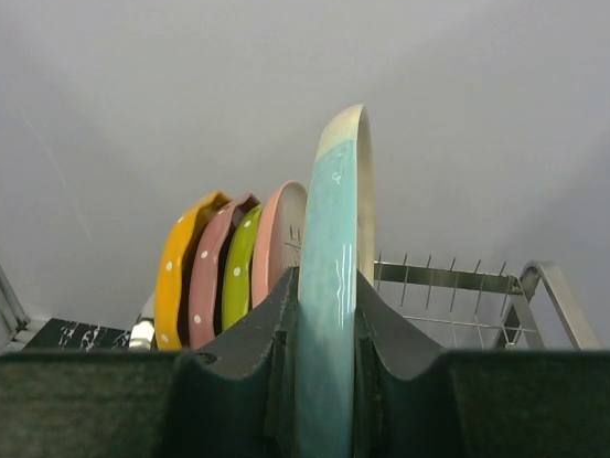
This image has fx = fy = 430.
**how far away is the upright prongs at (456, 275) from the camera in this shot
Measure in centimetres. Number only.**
51.3

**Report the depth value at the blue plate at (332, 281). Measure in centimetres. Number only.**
11.2

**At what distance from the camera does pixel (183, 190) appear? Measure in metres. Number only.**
0.674

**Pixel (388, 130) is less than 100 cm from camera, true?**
Yes.

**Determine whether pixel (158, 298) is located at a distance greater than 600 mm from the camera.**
No.

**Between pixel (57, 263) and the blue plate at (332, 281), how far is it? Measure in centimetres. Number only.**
85.9

